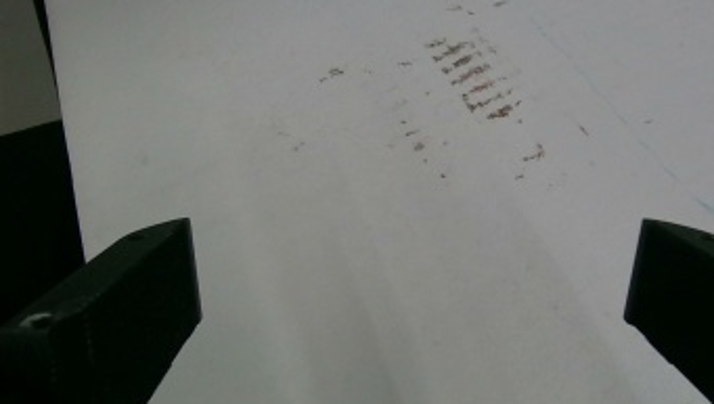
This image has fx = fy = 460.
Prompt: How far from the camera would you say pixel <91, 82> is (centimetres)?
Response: 29.1 centimetres

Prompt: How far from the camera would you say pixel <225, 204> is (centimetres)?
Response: 24.5 centimetres

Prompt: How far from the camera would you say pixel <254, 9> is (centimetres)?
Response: 31.6 centimetres

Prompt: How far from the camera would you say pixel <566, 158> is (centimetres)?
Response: 24.8 centimetres

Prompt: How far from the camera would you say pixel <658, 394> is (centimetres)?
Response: 19.0 centimetres

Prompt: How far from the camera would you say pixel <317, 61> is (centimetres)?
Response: 29.0 centimetres

